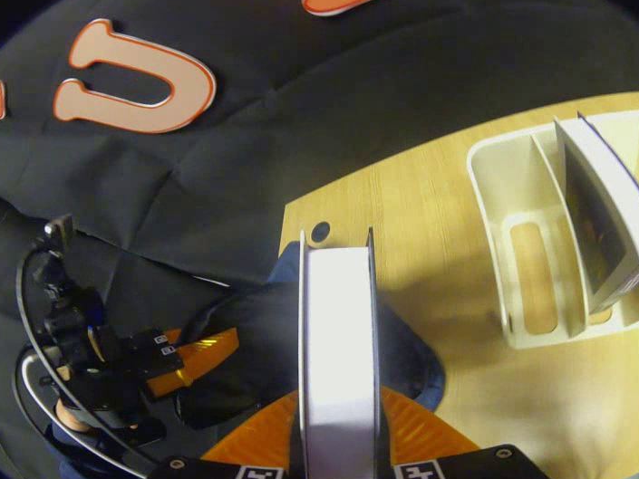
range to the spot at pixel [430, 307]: 0.451 m.
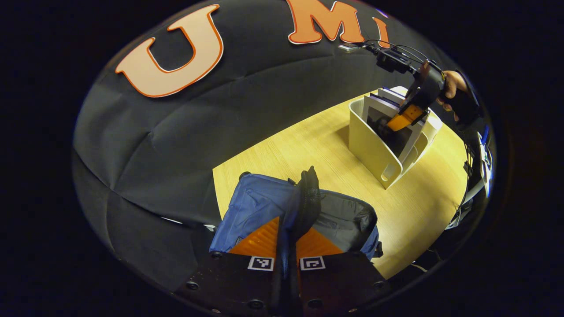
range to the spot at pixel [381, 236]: 0.261 m.
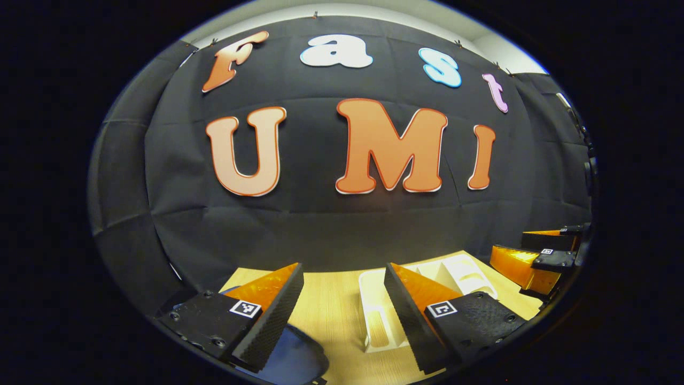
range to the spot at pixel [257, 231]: 0.541 m.
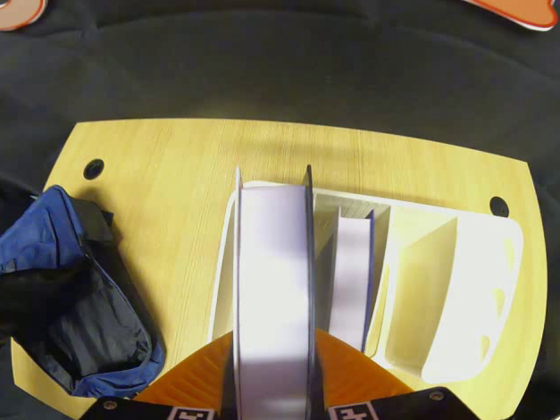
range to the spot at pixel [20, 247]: 0.355 m.
